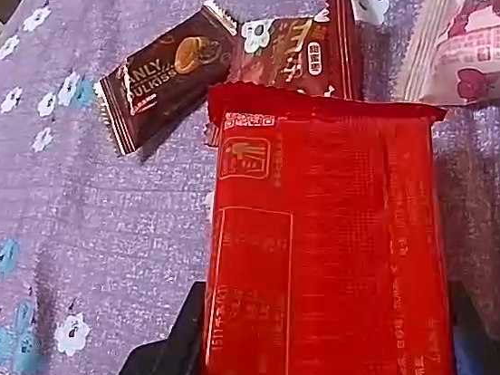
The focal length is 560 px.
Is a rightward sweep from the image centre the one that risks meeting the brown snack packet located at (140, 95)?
No
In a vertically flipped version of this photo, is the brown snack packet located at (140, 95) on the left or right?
Left
